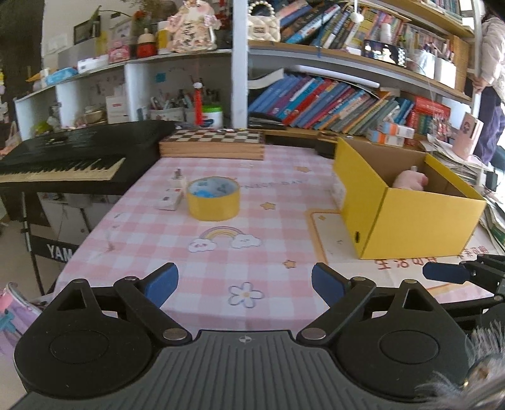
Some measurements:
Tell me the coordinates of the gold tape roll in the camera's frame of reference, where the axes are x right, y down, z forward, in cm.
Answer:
(-3.8, -0.2, 37.4)
